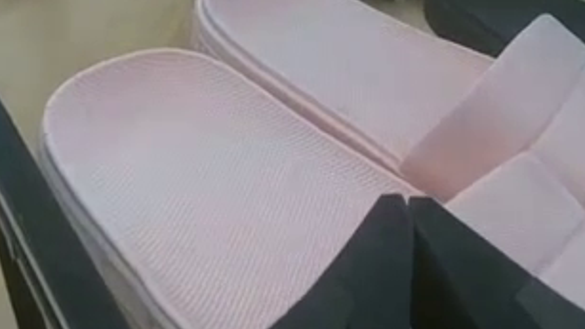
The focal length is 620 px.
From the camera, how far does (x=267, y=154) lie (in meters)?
0.186

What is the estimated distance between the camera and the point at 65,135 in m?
0.182

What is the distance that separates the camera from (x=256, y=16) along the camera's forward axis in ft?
0.759

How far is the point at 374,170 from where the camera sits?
7.19 inches

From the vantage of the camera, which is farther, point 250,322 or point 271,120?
point 271,120

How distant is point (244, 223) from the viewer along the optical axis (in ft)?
0.545

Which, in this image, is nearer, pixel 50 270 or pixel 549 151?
pixel 50 270

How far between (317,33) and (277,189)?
0.079 m

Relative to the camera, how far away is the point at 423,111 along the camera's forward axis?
7.97 inches

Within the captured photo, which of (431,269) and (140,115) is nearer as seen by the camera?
(431,269)

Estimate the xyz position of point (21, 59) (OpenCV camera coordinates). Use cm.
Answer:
(-22.0, -8.7, 52.4)

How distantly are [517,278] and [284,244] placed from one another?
9.3cm

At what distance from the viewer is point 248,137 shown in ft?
0.627

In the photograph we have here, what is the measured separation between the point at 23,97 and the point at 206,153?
35.4 centimetres

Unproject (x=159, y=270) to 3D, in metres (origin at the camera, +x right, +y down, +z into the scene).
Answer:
(-0.031, 0.025, 0.150)

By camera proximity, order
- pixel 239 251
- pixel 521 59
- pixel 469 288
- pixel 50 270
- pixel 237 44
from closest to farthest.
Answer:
pixel 469 288 → pixel 50 270 → pixel 239 251 → pixel 521 59 → pixel 237 44

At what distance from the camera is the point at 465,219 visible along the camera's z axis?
5.47 inches

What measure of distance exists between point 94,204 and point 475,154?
10.5 centimetres

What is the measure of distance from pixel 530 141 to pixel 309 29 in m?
0.096

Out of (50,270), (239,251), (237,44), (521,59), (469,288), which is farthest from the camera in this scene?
(237,44)

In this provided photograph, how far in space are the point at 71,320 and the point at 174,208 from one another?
0.044 metres

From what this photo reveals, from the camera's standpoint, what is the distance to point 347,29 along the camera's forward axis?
0.235 m

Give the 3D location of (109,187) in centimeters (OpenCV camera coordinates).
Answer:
(-4.8, 0.6, 16.9)
